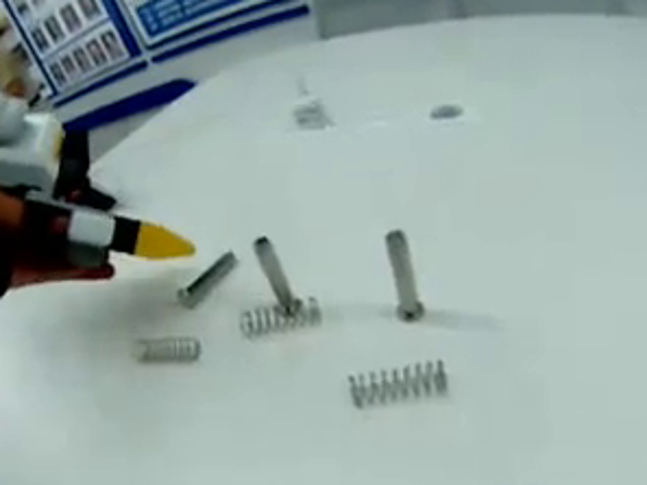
I'm wondering how far the spot at (375, 325) is from the pins at (277, 279). In centimetres, please. It may not be in the frame, in which case answer "absent".
I get 7 centimetres.
Give a pixel on a spring, and its distance along the optical axis in centimetres. It may not be in the frame, in which case answer "absent".
(399, 386), 22 centimetres
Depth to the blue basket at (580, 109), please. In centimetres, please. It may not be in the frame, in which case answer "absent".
absent
closest to cam between the spot at (110, 322) and the spot at (192, 392)?
The spot at (192, 392), it seems.
